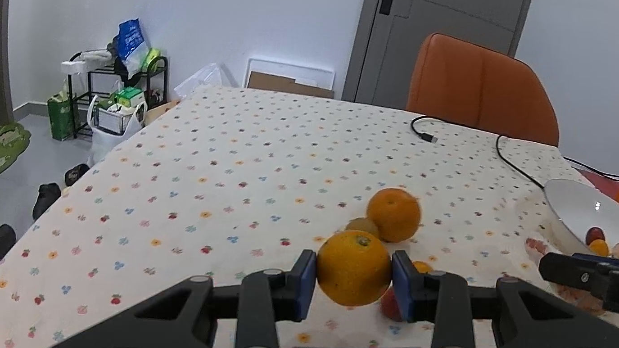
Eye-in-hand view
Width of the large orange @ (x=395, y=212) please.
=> 36 mm.
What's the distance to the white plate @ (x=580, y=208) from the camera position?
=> 357 mm.
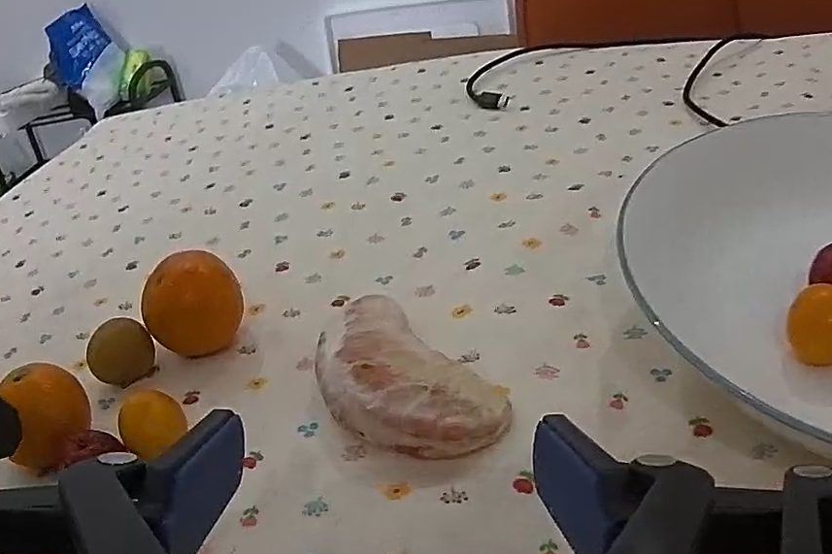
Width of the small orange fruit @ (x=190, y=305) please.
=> 40 mm.
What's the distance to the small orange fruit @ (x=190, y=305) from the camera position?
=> 262 mm.
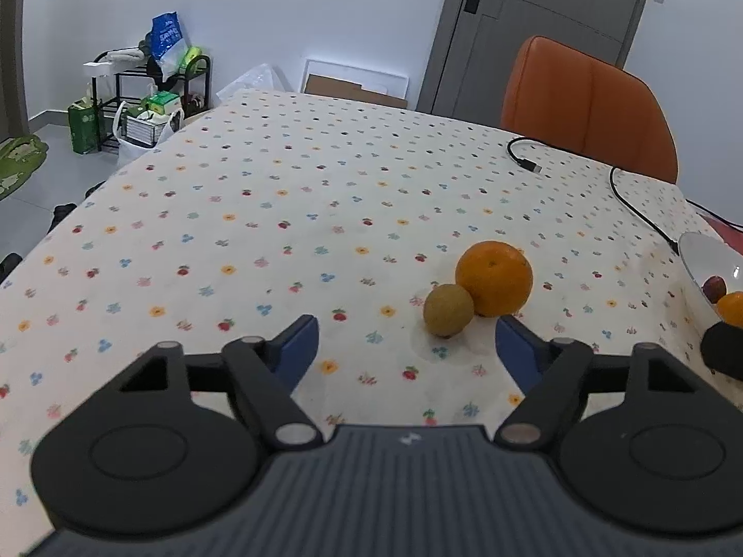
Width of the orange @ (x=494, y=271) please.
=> 35 mm.
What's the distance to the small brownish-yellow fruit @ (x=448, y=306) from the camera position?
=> 182 mm.
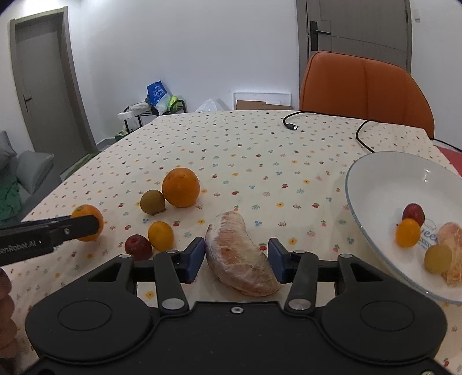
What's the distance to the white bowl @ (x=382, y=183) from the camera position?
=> 199 mm.
